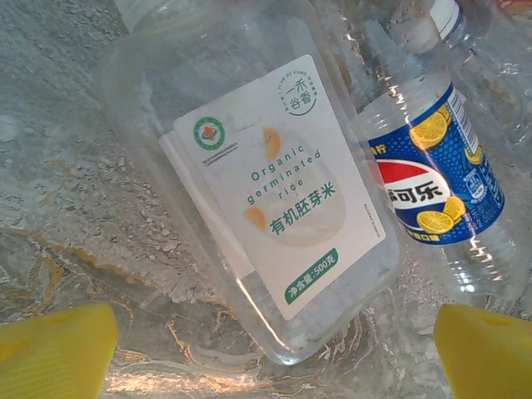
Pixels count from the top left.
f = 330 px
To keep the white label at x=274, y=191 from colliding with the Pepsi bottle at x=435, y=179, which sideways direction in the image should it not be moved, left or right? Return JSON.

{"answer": "right"}

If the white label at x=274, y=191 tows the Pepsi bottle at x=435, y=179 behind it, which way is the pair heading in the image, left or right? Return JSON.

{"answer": "left"}

